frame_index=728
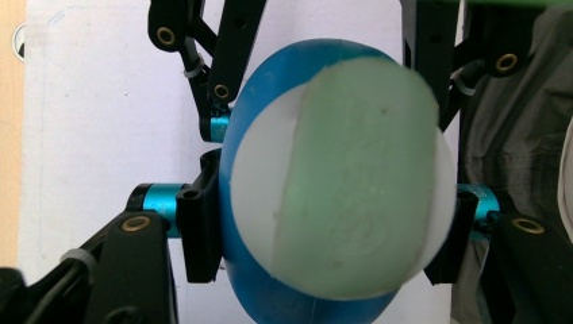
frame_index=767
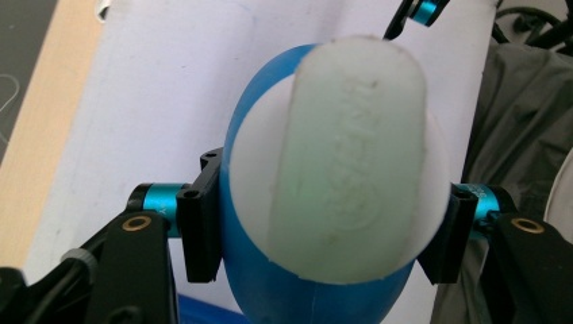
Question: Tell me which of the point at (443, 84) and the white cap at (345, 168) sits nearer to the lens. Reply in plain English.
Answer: Depth-wise, of the point at (443, 84) and the white cap at (345, 168), the nearer is the white cap at (345, 168).

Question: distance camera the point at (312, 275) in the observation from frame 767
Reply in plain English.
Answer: The point at (312, 275) in the observation from frame 767 appears at a camera distance of 64 millimetres.

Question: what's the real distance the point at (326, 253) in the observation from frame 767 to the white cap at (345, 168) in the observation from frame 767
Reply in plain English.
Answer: A string stretched from the point at (326, 253) in the observation from frame 767 to the white cap at (345, 168) in the observation from frame 767 would measure 19 millimetres.

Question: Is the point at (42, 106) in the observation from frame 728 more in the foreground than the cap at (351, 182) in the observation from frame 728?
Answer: no

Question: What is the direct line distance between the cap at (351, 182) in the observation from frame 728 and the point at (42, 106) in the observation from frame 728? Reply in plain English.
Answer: Measured point to point, the cap at (351, 182) in the observation from frame 728 and the point at (42, 106) in the observation from frame 728 are 421 millimetres apart.

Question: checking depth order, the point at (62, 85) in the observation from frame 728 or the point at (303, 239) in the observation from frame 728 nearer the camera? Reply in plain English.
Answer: Between the point at (62, 85) in the observation from frame 728 and the point at (303, 239) in the observation from frame 728, the lens is nearest to the point at (303, 239) in the observation from frame 728.

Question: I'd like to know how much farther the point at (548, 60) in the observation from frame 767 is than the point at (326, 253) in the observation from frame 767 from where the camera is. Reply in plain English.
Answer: Along the optical axis, the point at (548, 60) in the observation from frame 767 lies beyond the point at (326, 253) in the observation from frame 767 by 343 millimetres.

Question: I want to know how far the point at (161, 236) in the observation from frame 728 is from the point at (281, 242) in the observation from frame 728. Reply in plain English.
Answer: A string stretched from the point at (161, 236) in the observation from frame 728 to the point at (281, 242) in the observation from frame 728 would measure 28 millimetres.

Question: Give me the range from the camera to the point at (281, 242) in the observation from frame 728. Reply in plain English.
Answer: The point at (281, 242) in the observation from frame 728 appears at a camera distance of 62 millimetres.

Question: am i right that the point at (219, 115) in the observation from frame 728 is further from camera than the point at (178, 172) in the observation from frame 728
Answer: no

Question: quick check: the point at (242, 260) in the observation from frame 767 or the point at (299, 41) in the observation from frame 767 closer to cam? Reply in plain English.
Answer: Between the point at (299, 41) in the observation from frame 767 and the point at (242, 260) in the observation from frame 767, the nearer to the camera turns out to be the point at (242, 260) in the observation from frame 767.

